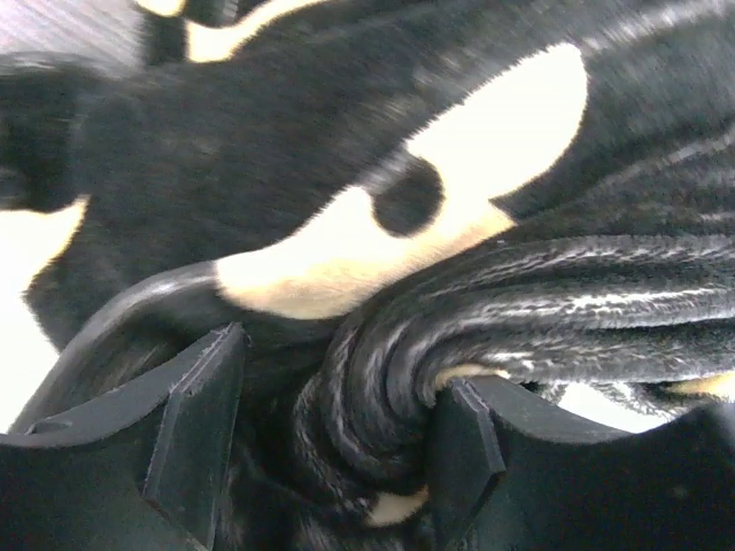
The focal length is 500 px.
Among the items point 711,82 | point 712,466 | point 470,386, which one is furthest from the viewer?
point 711,82

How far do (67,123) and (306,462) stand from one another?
123 mm

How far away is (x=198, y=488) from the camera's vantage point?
0.101 m

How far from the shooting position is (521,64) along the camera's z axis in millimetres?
123

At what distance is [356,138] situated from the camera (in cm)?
13.0

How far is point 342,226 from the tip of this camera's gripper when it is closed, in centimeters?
3.7

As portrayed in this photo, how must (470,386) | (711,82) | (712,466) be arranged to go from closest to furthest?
(712,466), (470,386), (711,82)

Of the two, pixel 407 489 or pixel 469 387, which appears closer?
pixel 469 387

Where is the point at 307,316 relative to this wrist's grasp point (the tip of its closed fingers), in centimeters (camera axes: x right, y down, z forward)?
(-0.3, -0.8, -1.5)

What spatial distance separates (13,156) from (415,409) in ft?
0.459

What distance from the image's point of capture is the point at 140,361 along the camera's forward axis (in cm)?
13.3

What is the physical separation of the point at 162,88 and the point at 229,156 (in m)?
0.028

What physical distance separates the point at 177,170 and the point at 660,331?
0.129 metres

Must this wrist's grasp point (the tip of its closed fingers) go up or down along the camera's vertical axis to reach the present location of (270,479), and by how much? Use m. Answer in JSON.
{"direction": "down", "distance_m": 0.037}

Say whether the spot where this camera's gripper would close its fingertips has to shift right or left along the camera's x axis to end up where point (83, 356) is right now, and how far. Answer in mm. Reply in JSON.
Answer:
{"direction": "left", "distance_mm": 62}

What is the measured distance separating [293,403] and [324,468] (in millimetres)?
19

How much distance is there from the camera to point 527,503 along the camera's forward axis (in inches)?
2.51

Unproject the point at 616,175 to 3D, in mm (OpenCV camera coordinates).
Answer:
(62, -25, 128)

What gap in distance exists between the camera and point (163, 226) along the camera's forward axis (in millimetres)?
140

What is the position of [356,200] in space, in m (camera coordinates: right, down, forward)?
(-0.003, -0.020, 0.131)

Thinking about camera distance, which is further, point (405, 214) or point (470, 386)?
point (405, 214)

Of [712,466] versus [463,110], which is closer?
[712,466]

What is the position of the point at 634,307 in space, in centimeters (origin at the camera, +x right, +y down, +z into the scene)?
(5.8, 0.7, 11.2)

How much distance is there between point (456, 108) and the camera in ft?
0.416

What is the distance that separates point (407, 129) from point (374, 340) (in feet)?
0.179

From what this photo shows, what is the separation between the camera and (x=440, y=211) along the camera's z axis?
0.425 ft

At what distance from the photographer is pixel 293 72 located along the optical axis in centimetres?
13.0
